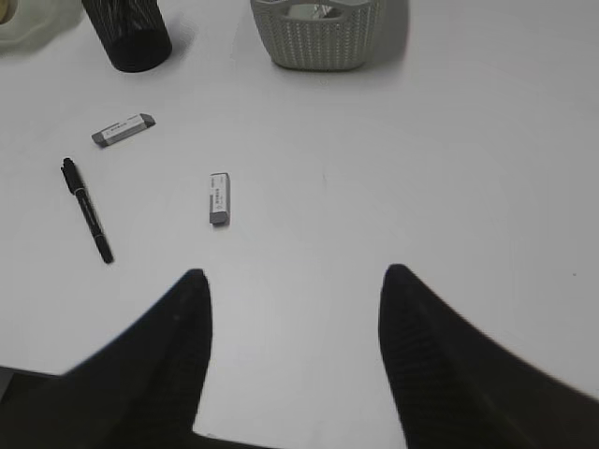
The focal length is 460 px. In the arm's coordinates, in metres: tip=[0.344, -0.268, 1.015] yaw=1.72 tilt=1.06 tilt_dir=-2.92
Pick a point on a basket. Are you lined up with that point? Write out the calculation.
Basket: pixel (324, 38)
Spot straight below the gripper: (334, 446)
Gap right in the image ≈ 0.014 m (measured parallel to the ground, though from here the point appears left of the landing spot)
Gap up in the image ≈ 0.370 m
Image right, in the arm's axes = (cos(yaw), sin(yaw)) = (cos(1.72), sin(1.72)) = (-0.149, 0.989)
Image up, in the arm's axes = (-sin(yaw), cos(yaw)) = (-0.989, -0.149)
Move = gap right × image right + gap up × image up = 0.014 × (-0.149, 0.989) + 0.370 × (-0.989, -0.149) = (-0.368, -0.041) m
Target = tip + move = (0.344, -0.268) + (-0.368, -0.041) = (-0.024, -0.309) m
Distance to move = √((-0.368)² + (-0.041)²) = 0.370 m
Lined up (within 0.02 m)? 0.370 ≥ 0.02, so no
